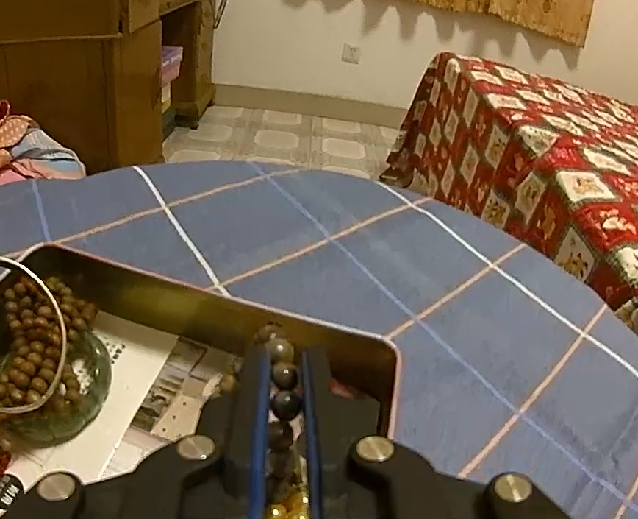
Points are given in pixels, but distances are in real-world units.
the spot at pixel 225,509 ↔ the spot at pixel 70,463 distance:
152 mm.
deeper object, the spot at pixel 527,179 vs the spot at pixel 46,191:
The spot at pixel 527,179.
the spot at pixel 541,205 distance from the spot at pixel 599,17:
2021 mm.
